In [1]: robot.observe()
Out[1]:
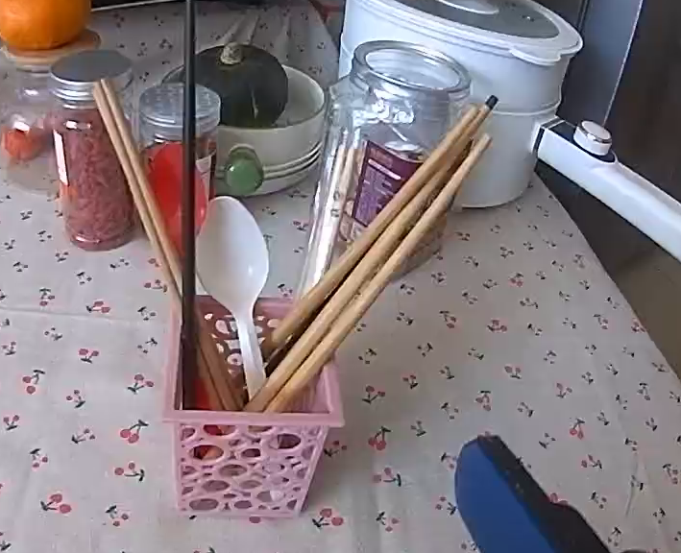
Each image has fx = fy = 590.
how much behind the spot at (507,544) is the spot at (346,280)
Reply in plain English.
Depth-wise, the spot at (346,280) exceeds the spot at (507,544) by 17.1 cm.

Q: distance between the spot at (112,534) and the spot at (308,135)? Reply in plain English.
The spot at (112,534) and the spot at (308,135) sit about 34.6 cm from each other.

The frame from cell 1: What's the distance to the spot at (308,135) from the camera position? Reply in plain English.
Along the camera's viewing axis, the spot at (308,135) is 48.8 cm out.

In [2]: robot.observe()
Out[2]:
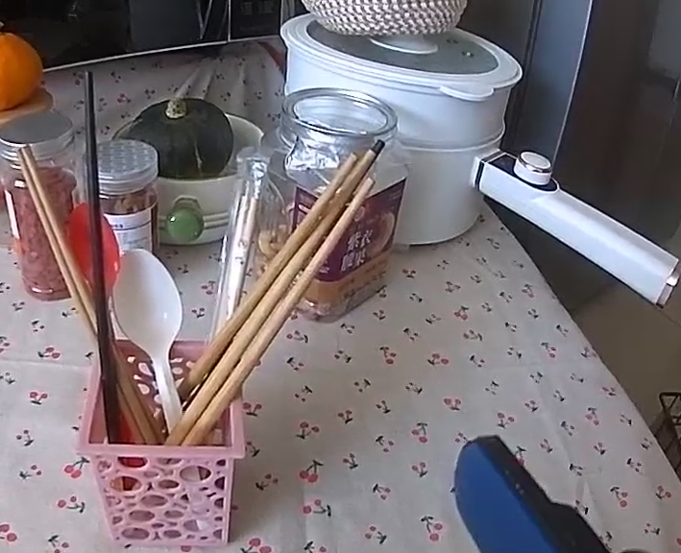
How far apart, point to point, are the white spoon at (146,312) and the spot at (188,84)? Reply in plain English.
The spot at (188,84) lies at a distance from the white spoon at (146,312) of about 49.0 cm.

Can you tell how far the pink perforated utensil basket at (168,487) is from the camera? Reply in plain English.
From the lens, the pink perforated utensil basket at (168,487) is about 26.6 cm away.

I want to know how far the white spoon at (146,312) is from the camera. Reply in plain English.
The white spoon at (146,312) is at a depth of 28.9 cm.

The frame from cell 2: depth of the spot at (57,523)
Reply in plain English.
Looking through the camera, the spot at (57,523) is about 29.4 cm away.

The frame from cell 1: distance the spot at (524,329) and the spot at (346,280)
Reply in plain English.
The estimated distance from the spot at (346,280) to the spot at (524,329) is 24.3 cm.

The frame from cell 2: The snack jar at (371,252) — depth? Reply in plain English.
In camera coordinates, the snack jar at (371,252) has a depth of 47.2 cm.

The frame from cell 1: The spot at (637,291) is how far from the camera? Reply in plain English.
Looking through the camera, the spot at (637,291) is about 104.4 cm away.

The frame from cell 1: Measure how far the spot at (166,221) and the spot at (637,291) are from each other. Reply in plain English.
Measured point to point, the spot at (166,221) and the spot at (637,291) are 102.6 cm apart.

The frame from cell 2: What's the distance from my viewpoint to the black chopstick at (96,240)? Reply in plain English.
In camera coordinates, the black chopstick at (96,240) has a depth of 24.9 cm.

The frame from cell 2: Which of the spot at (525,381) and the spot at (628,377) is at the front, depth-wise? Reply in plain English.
Of the spot at (525,381) and the spot at (628,377), the shallower in depth is the spot at (525,381).

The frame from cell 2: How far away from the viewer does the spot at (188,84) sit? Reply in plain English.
The camera sees the spot at (188,84) at a depth of 69.5 cm.

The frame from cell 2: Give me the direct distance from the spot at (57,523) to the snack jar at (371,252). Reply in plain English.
As the crow flies, the spot at (57,523) to the snack jar at (371,252) is 30.5 cm.

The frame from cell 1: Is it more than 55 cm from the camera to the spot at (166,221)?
no

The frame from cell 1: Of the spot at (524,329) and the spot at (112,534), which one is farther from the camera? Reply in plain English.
Between the spot at (112,534) and the spot at (524,329), the one lying at greater depth is the spot at (524,329).

